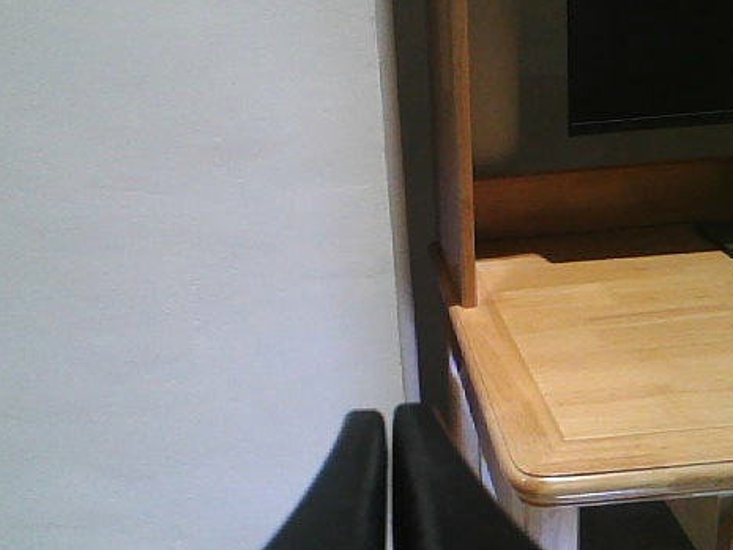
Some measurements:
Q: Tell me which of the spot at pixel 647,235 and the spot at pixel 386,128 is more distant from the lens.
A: spot at pixel 647,235
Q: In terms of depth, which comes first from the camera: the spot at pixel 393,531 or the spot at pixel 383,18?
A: spot at pixel 393,531
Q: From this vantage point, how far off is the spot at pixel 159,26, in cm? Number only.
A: 69.4
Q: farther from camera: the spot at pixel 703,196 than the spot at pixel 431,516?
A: yes
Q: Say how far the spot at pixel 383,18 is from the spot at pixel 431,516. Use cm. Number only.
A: 67.1
